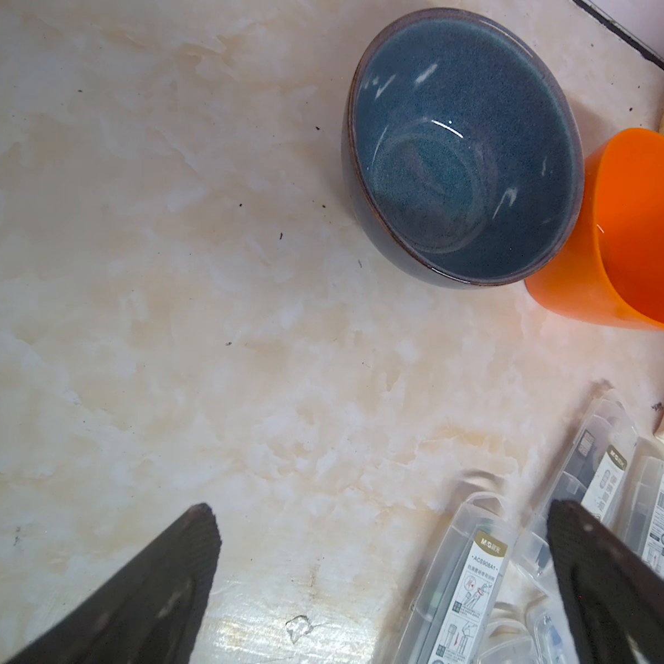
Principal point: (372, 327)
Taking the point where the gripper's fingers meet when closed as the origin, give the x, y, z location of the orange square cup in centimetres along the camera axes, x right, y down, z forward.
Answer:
[19.7, -11.2, 17.7]
